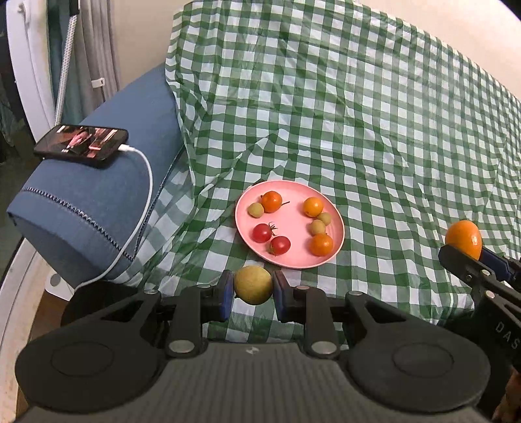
Operator: In the real world, how wide is the pink plate?
Robot: 0.201 meters
Operator: What's the depth to the pink plate?
Robot: 0.453 meters
